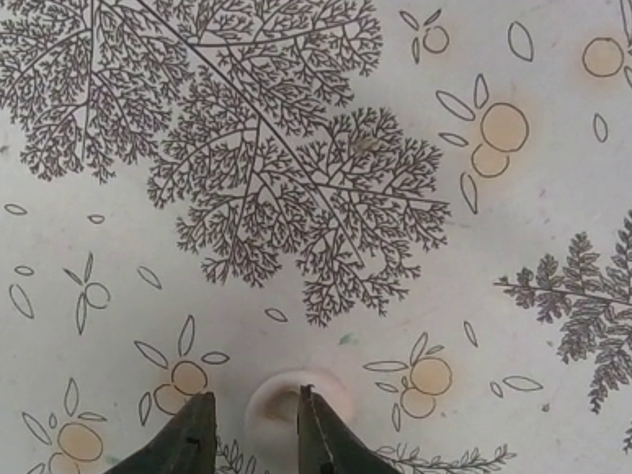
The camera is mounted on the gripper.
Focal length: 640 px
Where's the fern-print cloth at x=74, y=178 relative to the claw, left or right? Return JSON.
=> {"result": "left"}
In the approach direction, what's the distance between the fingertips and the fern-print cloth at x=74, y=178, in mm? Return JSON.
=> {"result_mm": 47}
